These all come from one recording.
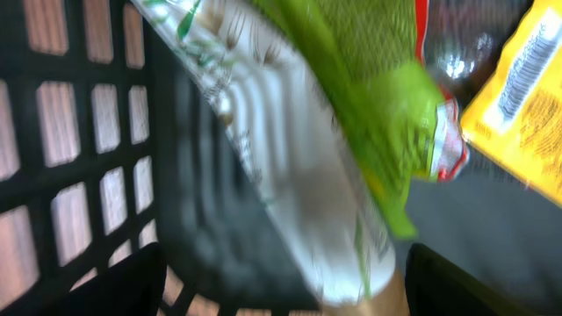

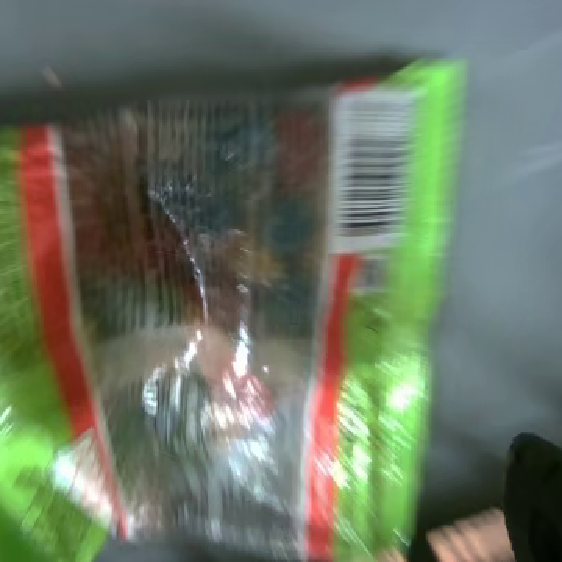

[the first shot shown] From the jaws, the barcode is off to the right as seen in the photo.
